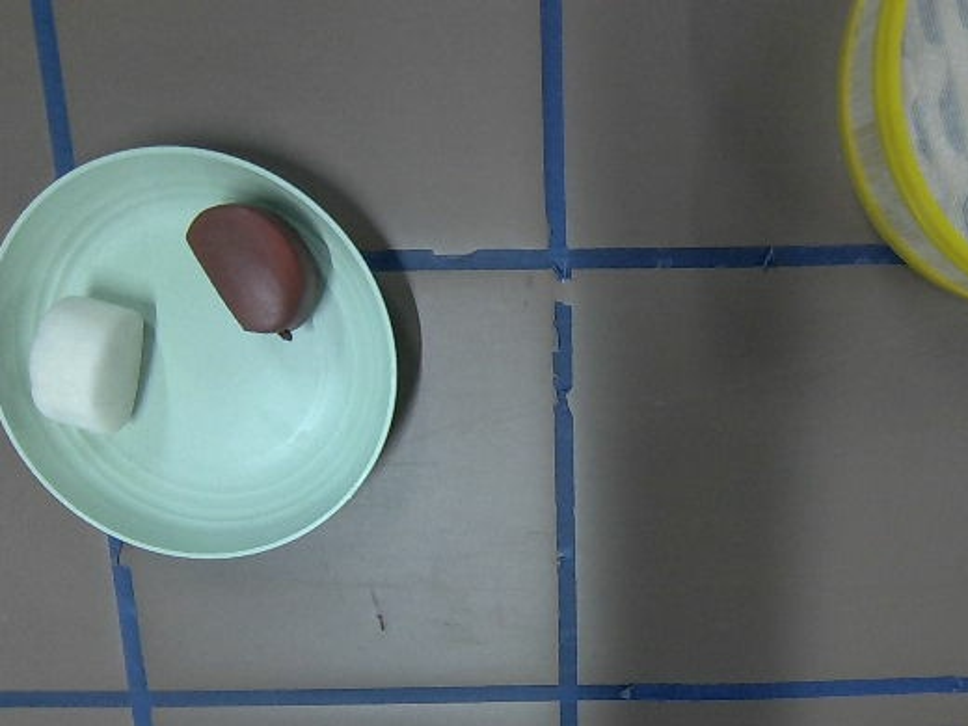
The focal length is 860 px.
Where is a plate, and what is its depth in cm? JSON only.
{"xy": [282, 468], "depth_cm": 45.0}
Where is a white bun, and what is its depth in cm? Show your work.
Position in the image: (86, 363)
Endpoints: (72, 429), (100, 300)
Size in pixels = √((100 - 72)² + (429 - 300)²) = 132 px
Physical size ≈ 6.4 cm
Depth = focal length · physical size / size in pixels = 860 · 6.4 / 132 = 41.7 cm
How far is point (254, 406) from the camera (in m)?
0.444
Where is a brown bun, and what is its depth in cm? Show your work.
Position in the image: (250, 265)
Endpoints: (217, 291), (297, 238)
Size in pixels = √((297 - 217)² + (291 - 238)²) = 96 px
Physical size ≈ 4.4 cm
Depth = focal length · physical size / size in pixels = 860 · 4.4 / 96 = 39.4 cm
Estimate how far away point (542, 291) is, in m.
0.437
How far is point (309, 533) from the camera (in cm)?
46.5
